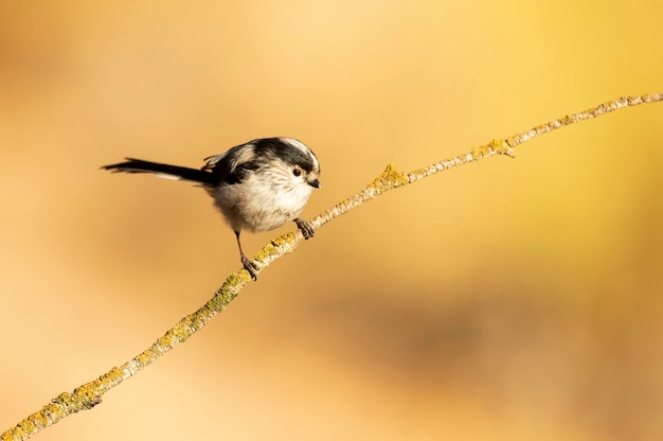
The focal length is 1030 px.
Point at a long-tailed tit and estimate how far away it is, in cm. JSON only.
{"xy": [250, 184], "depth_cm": 55.4}
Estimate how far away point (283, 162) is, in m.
0.538
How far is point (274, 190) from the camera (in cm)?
53.9
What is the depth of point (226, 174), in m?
0.578
